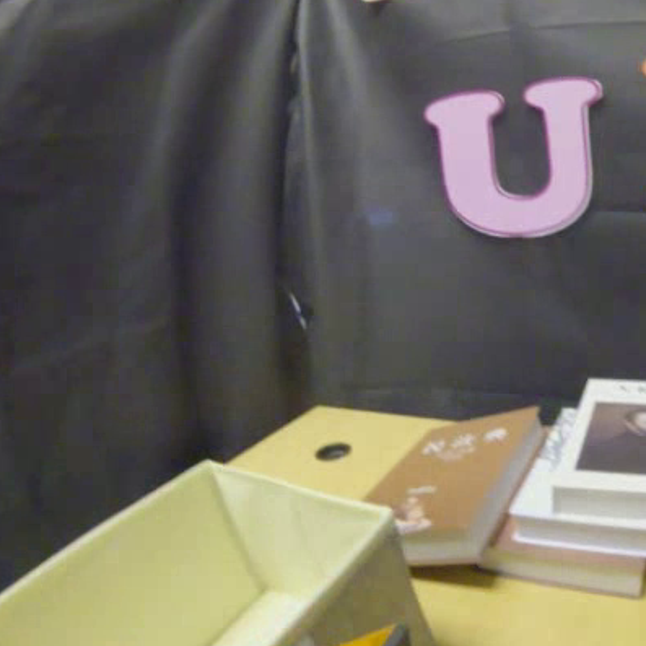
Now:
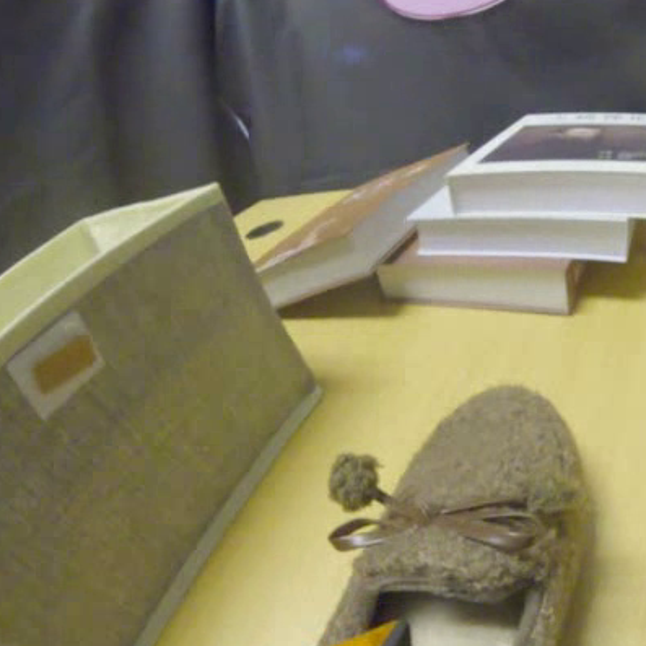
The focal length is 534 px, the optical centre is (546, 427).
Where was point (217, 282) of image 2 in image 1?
[391, 594]
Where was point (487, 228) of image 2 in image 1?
[577, 527]
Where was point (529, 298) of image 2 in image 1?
[609, 583]
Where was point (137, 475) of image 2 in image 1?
out of view
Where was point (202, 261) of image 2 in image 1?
[385, 581]
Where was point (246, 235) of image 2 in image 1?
[313, 449]
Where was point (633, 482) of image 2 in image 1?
out of view
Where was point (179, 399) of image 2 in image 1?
out of view
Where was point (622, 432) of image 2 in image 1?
out of view
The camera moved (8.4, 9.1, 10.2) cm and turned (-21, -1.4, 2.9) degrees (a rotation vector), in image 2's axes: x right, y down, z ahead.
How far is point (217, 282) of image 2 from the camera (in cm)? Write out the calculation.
Match in image 1: (391, 594)
Lens distortion: too large to triangulate
Depth ≈ 23.3 cm
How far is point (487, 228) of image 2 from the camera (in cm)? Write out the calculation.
Match in image 1: (577, 527)
Lens distortion: too large to triangulate
Depth ≈ 35.6 cm
